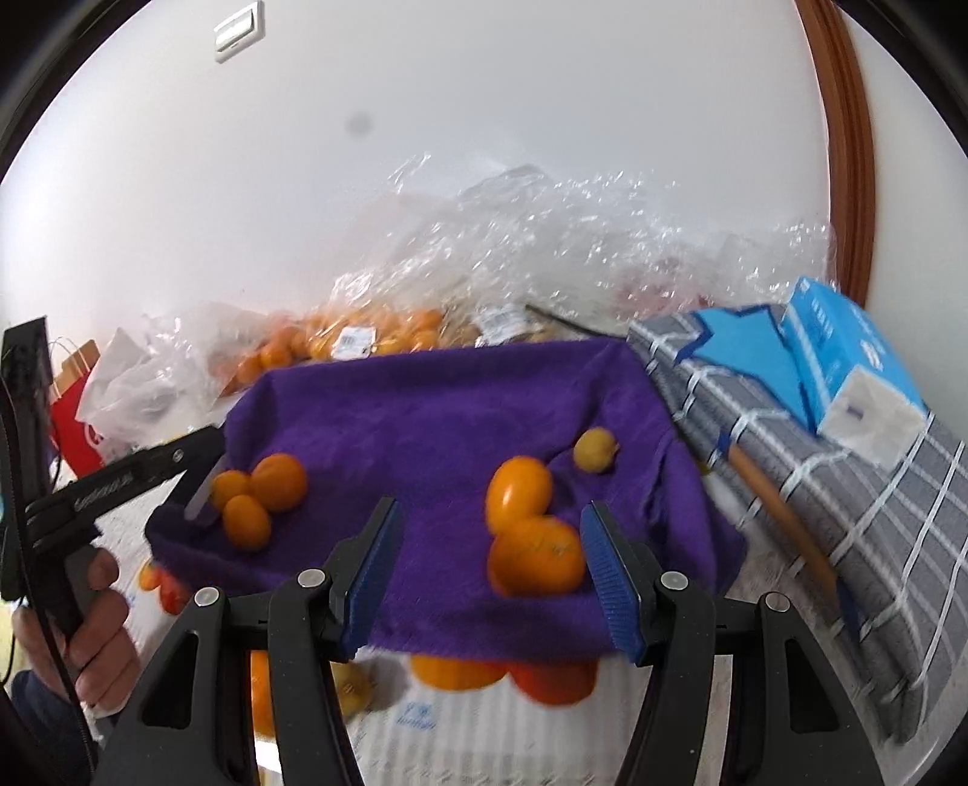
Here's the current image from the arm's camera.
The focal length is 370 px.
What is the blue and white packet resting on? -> The gray checked cloth
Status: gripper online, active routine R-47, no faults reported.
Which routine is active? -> The active routine is R-47.
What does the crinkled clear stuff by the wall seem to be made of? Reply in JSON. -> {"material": "plastic"}
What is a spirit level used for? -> A spirit level is used to check whether a surface is perfectly horizontal or vertical.
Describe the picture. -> A gripper is held over a purple cloth with several orange fruits on it, with clear plastic bags and more fruit behind and a gray checked cloth to the right.
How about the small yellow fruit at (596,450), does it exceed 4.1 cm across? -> no
